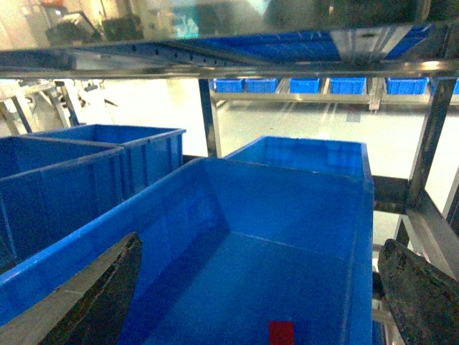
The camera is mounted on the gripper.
Q1. Which way should you move, and how far in each direction, so you point directly at the red block? No need to be exact.
A1. Right: 48 millimeters / down: 280 millimeters.

Q2. Measured only along the gripper's pointing direction, how far away from the fingertips is the red block? No need to be exact.
A2. About 145 millimeters.

